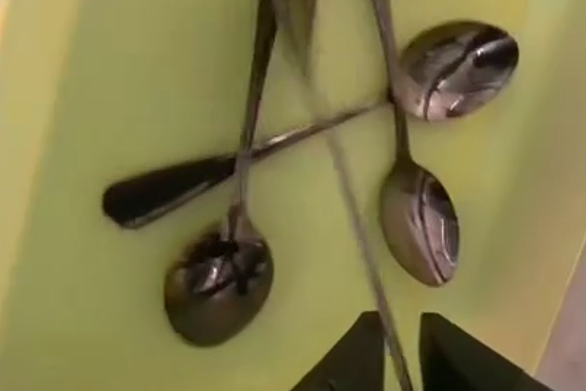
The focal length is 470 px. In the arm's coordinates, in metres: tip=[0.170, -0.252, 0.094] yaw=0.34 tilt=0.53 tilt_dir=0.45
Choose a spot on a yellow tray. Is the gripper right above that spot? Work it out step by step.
Yellow tray: pixel (112, 80)
Going straight down, the gripper lands at: (268, 239)
Gap right in the picture ≈ -0.047 m
Gap up in the picture ≈ 0.059 m
Picture right, in the arm's axes = (cos(yaw), sin(yaw)) = (cos(0.34), sin(0.34)) = (0.943, 0.333)
Picture up, in the arm's axes = (-sin(yaw), cos(yaw)) = (-0.333, 0.943)
Move = gap right × picture right + gap up × picture up = -0.047 × (0.943, 0.333) + 0.059 × (-0.333, 0.943) = (-0.064, 0.040) m
Target = tip + move = (0.170, -0.252) + (-0.064, 0.040) = (0.106, -0.212) m
Distance to move = √((-0.064)² + 0.040²) = 0.075 m
Lined up (within 0.02 m)? 0.075 ≥ 0.02, so no
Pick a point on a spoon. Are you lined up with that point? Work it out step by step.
Spoon: pixel (218, 279)
Going straight down, the gripper lands at: (268, 239)
Gap right in the picture ≈ -0.020 m
Gap up in the picture ≈ -0.012 m
Picture right, in the arm's axes = (cos(yaw), sin(yaw)) = (cos(0.34), sin(0.34)) = (0.943, 0.333)
Picture up, in the arm's axes = (-sin(yaw), cos(yaw)) = (-0.333, 0.943)
Move = gap right × picture right + gap up × picture up = -0.020 × (0.943, 0.333) + (-0.012) × (-0.333, 0.943) = (-0.015, -0.018) m
Target = tip + move = (0.170, -0.252) + (-0.015, -0.018) = (0.155, -0.270) m
Distance to move = √((-0.015)² + (-0.018)²) = 0.023 m
Lined up (within 0.02 m)? 0.023 ≥ 0.02, so no
